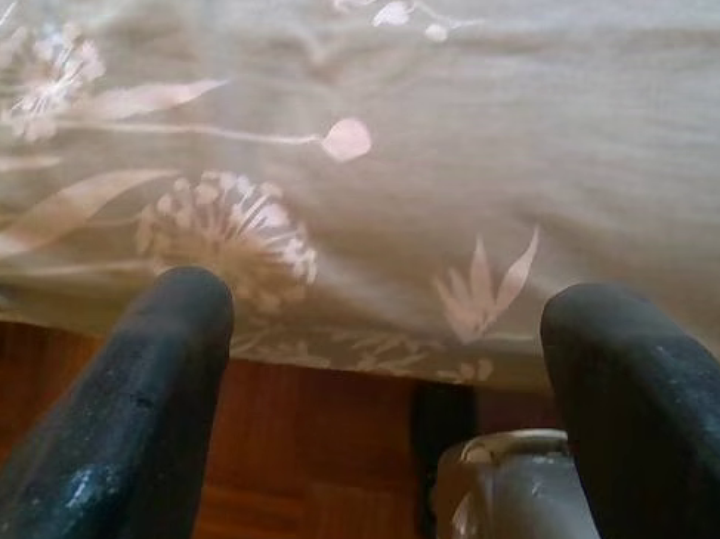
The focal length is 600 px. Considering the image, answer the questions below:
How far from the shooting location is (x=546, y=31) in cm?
25.5

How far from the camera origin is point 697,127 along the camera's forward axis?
24.7 cm

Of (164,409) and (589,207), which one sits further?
(589,207)

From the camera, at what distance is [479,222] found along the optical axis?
25.3 centimetres

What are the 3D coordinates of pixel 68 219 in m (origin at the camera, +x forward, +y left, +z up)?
(0.264, 0.133, 0.023)

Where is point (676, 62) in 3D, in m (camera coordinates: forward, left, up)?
(0.251, -0.133, 0.087)

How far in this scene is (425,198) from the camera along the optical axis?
253mm

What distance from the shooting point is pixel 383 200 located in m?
0.26

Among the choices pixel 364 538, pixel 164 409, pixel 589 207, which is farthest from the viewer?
pixel 364 538

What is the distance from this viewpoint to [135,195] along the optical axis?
0.853ft

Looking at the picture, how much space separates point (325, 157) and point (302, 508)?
1.728 feet

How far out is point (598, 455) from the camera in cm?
8.5

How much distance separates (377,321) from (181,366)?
20.6 centimetres

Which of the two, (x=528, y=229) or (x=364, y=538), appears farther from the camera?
(x=364, y=538)

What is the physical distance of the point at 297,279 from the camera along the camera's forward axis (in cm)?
26.5

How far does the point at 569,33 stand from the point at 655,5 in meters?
0.04

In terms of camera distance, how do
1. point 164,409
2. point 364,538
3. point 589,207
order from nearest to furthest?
1. point 164,409
2. point 589,207
3. point 364,538

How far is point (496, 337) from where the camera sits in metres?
0.27

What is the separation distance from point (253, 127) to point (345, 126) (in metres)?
0.04

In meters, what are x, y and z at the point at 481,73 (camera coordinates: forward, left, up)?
(0.254, -0.052, 0.084)

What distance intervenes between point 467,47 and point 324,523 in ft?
1.88

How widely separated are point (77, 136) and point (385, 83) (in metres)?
0.14

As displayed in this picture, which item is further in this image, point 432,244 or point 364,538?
point 364,538
